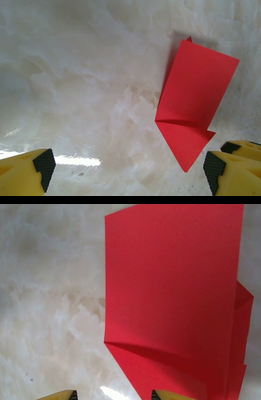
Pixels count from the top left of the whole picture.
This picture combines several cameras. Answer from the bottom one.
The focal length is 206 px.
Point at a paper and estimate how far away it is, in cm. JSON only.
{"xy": [171, 294], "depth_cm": 14.0}
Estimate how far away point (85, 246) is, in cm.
18.9
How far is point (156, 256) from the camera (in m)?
0.15
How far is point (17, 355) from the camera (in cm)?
23.5
